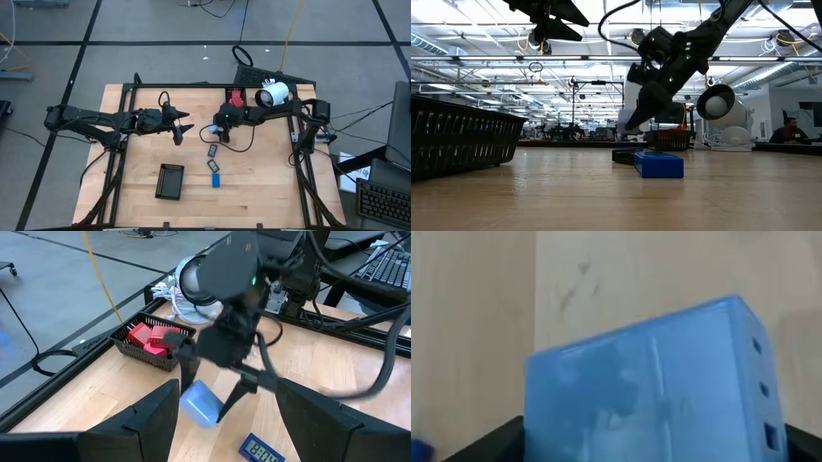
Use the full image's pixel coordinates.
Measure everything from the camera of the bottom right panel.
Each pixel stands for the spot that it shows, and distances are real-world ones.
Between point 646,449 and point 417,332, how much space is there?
13.0 centimetres

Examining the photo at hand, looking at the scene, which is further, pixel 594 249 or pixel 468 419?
pixel 594 249

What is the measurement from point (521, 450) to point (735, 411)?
0.048 metres

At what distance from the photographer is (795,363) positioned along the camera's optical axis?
0.173 meters

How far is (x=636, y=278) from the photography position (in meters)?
0.185

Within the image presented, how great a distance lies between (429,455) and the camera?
147 millimetres

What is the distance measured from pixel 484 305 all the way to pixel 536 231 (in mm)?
46

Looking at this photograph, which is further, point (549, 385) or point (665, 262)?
point (665, 262)

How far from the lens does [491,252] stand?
0.186 meters

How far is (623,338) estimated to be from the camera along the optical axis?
8.9cm

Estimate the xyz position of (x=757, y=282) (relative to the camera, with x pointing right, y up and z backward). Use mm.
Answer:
(66, 30, -188)

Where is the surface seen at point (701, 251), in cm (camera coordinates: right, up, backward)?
(4.0, 4.6, -19.4)

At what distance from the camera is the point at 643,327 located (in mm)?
88

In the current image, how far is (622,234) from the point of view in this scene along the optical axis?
0.195 m

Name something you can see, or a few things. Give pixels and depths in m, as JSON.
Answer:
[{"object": "light-blue block", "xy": [650, 429], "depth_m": 0.079}]

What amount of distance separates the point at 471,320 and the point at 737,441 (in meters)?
0.134

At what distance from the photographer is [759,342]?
0.280 ft

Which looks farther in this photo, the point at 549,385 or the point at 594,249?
the point at 594,249
